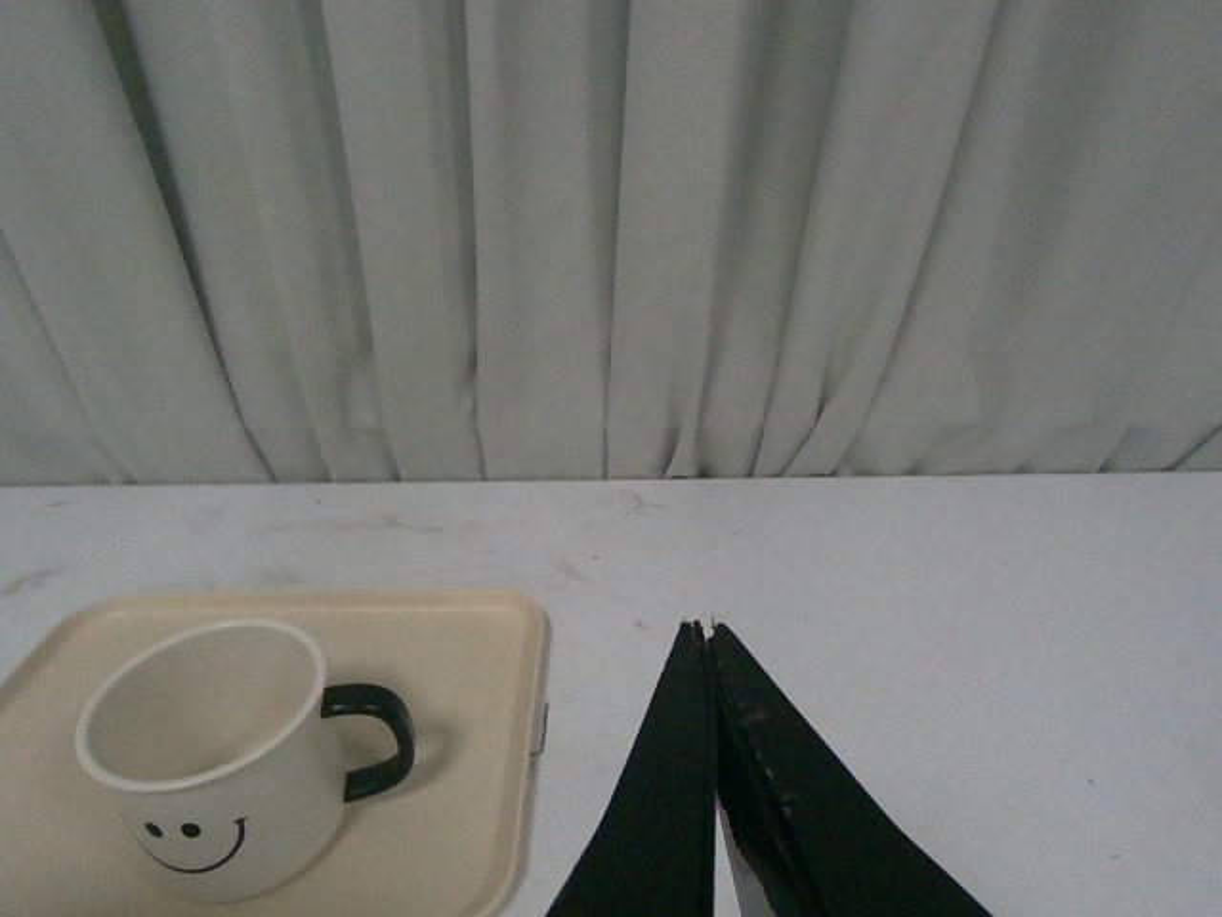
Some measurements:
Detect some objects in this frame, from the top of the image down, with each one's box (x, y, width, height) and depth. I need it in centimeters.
gray curtain: [0, 0, 1222, 483], 50.5 cm
beige tray: [0, 592, 546, 325], 36.0 cm
white smiley mug: [74, 619, 340, 283], 38.6 cm

